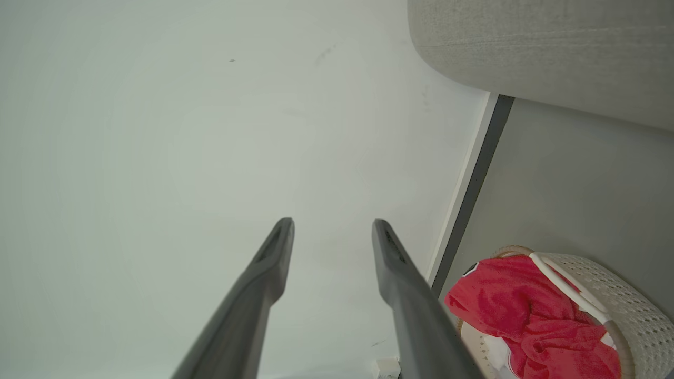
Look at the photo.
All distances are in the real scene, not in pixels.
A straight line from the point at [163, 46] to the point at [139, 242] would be 17.4 inches long.
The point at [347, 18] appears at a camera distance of 17.8 inches.
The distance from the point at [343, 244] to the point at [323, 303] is 9.3 inches.
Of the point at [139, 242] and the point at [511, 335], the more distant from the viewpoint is the point at [139, 242].
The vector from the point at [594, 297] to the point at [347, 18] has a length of 21.8 inches.
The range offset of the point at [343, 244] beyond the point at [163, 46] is 10.6 inches.
